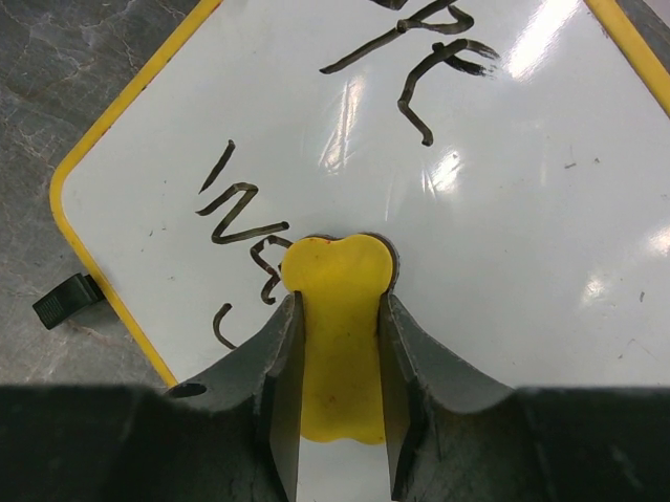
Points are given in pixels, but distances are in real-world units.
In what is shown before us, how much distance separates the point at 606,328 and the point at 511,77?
0.261 feet

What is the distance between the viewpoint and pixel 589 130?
0.417 feet

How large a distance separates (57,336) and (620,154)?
0.769ft

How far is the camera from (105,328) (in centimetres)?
21.6

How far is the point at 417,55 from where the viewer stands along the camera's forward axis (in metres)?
0.145

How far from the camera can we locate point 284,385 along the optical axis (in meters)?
0.084

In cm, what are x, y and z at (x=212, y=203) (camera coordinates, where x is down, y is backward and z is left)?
(-1.9, -18.1, 4.8)

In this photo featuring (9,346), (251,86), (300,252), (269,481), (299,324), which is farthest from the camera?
(9,346)

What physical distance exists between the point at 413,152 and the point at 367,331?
0.060 meters

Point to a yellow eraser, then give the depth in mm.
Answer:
(337, 267), 141 mm

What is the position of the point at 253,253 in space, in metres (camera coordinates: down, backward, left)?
(0.001, -0.174, 0.031)

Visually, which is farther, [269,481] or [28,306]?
[28,306]

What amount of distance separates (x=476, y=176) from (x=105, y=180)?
6.09 inches

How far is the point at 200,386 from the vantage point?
7.5 centimetres

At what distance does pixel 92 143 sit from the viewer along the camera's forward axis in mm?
197

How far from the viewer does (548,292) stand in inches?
5.26

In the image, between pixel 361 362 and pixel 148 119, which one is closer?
pixel 361 362

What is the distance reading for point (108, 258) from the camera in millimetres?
203
